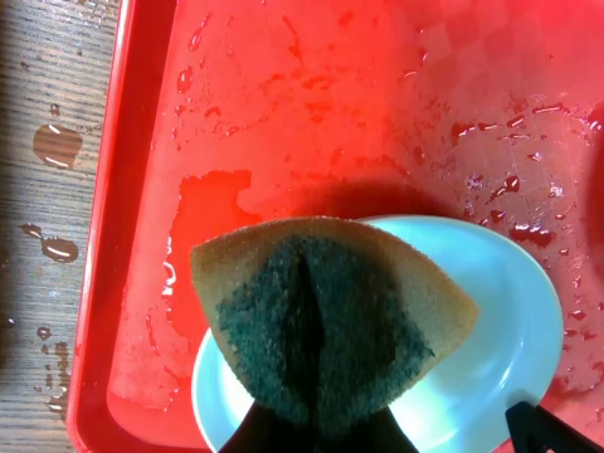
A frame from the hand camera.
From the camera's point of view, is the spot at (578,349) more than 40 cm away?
No.
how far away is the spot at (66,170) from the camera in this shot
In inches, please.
It's 6.4 in away.
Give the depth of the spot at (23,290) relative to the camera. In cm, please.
Roughly 18.1 cm from the viewpoint.
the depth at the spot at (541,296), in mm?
Around 199 mm.
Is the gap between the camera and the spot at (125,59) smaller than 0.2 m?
Yes.
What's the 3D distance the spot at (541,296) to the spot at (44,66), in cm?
Somewhere around 23.6 cm.
